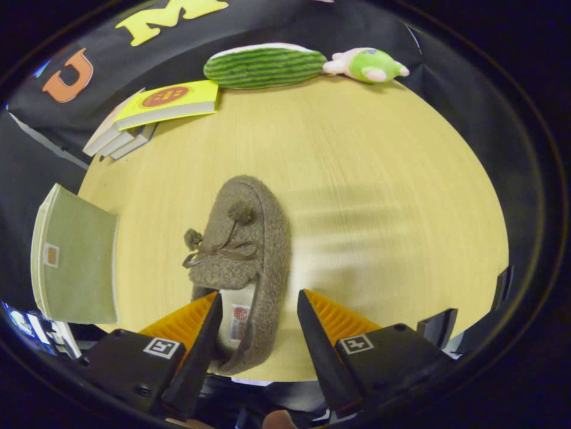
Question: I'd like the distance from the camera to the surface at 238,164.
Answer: 30.0cm.

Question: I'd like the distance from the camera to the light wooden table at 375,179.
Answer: 25.1cm.

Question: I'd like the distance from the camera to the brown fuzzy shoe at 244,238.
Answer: 17.3cm.

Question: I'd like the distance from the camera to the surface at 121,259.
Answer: 27.7cm.

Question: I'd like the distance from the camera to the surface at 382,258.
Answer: 21.9cm.

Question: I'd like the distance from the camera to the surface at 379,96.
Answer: 30.6cm.

